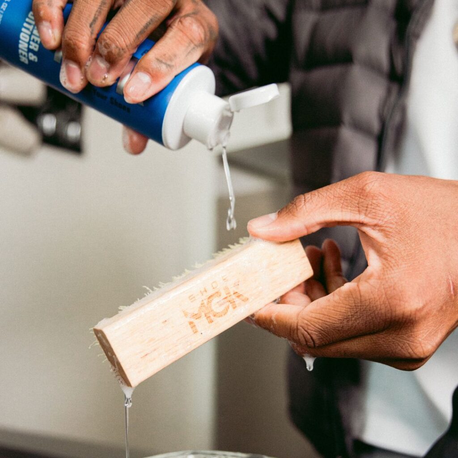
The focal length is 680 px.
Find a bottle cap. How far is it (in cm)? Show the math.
Position in the image: (253, 97)
Edge pixels: (229, 105), (278, 90)
Size in the image = √((278 − 229)² + (105 − 90)²) = 51 px
Physical size ≈ 2.8 cm
Depth = focal length × physical size / size in the image = 680 × 2.8 / 51 = 37.3 cm
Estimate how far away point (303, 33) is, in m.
0.55
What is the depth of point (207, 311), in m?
0.35
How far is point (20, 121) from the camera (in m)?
0.55
